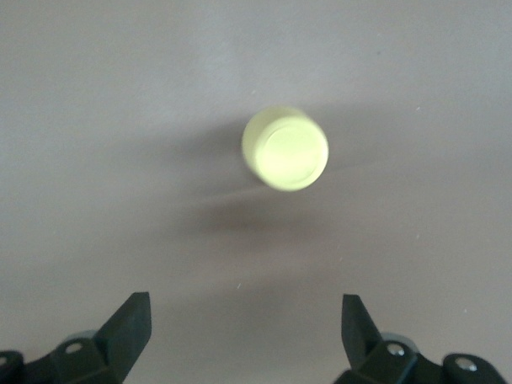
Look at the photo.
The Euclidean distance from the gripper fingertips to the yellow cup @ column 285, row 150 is 12 cm.
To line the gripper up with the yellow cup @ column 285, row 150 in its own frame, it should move 2 cm right and 7 cm up.
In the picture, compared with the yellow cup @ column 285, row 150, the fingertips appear lower.
